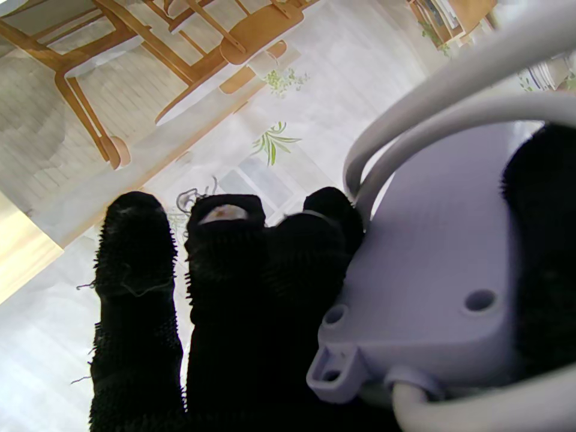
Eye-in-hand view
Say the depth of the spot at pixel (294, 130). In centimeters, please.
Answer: 56 cm.
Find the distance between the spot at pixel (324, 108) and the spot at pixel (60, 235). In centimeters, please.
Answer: 44 cm.
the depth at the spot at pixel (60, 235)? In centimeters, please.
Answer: 45 cm.
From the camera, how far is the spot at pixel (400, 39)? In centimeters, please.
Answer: 65 cm.
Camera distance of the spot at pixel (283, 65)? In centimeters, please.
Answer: 57 cm.
